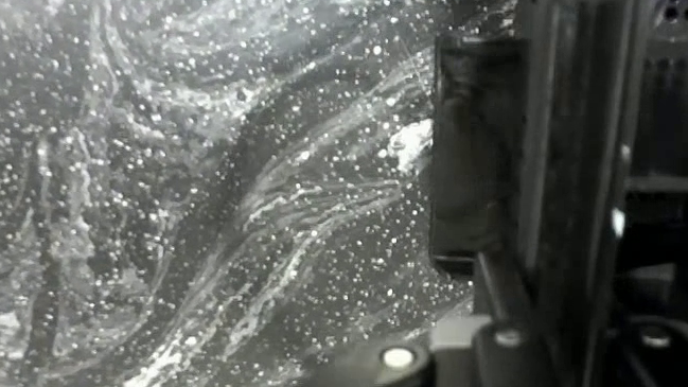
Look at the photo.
Input: I want to know how far the surface at (381, 297) is from the camera.
(A) 67.9cm
(B) 142.1cm
(C) 32.5cm
(D) 15.5cm
Output: C
Input: What's the distance to the surface at (23, 216) from the camera position?
(A) 30.9cm
(B) 18.2cm
Output: A
Input: depth of the surface at (415, 150)
(A) 30.0cm
(B) 17.0cm
Output: A
Input: distance from camera to the surface at (592, 195)?
(A) 24.4cm
(B) 12.3cm
(C) 6.2cm
Output: B
Input: Let me know the depth of the surface at (422, 204).
(A) 30.9cm
(B) 89.9cm
(C) 18.1cm
(D) 52.7cm
Output: A
Input: Find the depth of the surface at (122, 260).
(A) 17.9cm
(B) 31.6cm
Output: B
Input: What distance separates the surface at (602, 189) from the camera?
(A) 12.0cm
(B) 7.4cm
Output: A
